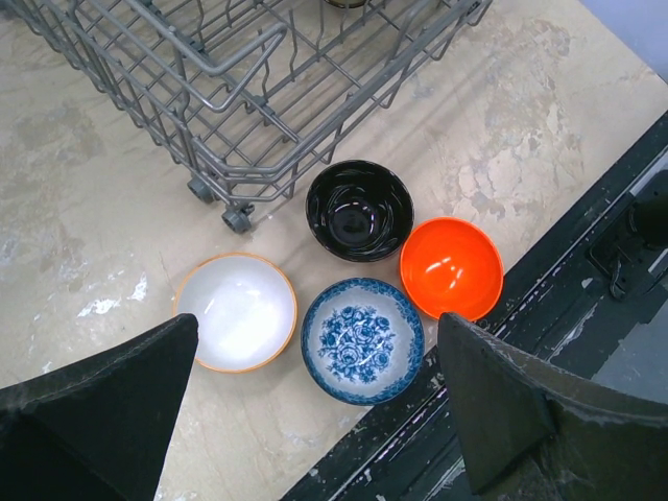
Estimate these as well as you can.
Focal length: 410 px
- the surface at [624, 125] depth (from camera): 59 cm
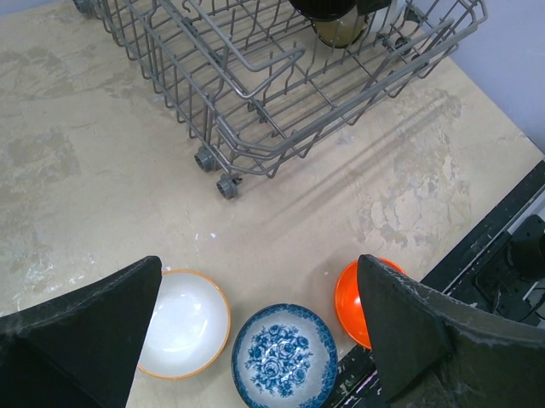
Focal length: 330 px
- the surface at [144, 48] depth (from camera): 53 cm
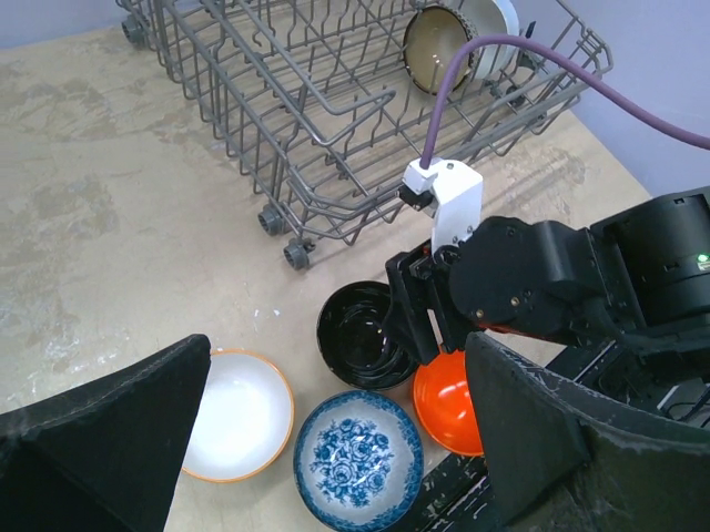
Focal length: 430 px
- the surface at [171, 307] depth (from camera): 45 cm
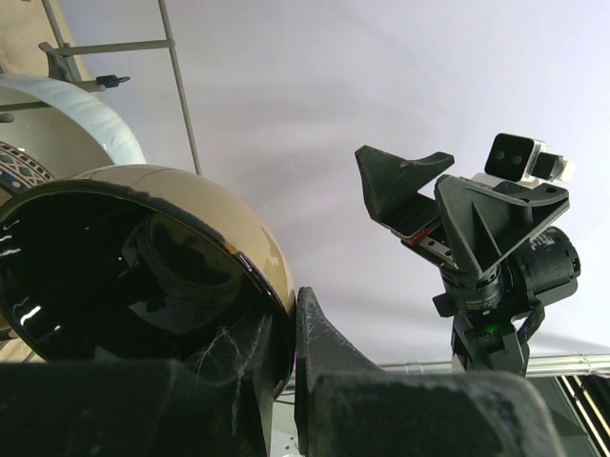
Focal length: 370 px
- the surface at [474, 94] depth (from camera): 50 cm
